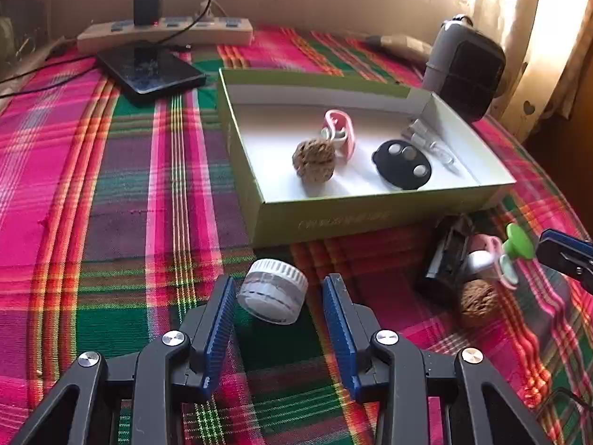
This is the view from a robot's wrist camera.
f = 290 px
1. I'm curious how wide the small white jar at pixel <273, 290> is. I need it in inches. Return JSON.
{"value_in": 1.0}
2. Compute the depth of the open green-walled box at pixel <373, 214> in camera coordinates. I need it in inches. Return JSON.
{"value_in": 6.1}
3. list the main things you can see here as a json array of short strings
["plaid cloth", "open box", "white cap", "brown wrinkly balls", "black oval item with pale dots", "pink items", "green round-topped item", "phone", "power strip", "cables", "curtain", "gripper fingers"]
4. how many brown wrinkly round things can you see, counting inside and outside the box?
there are two of them.
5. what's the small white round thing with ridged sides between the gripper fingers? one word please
cap
6. depth check: the item at pixel <43, 218> vs the small white jar at pixel <273, 290>, which is farther
Return JSON.
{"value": "item at pixel <43, 218>"}
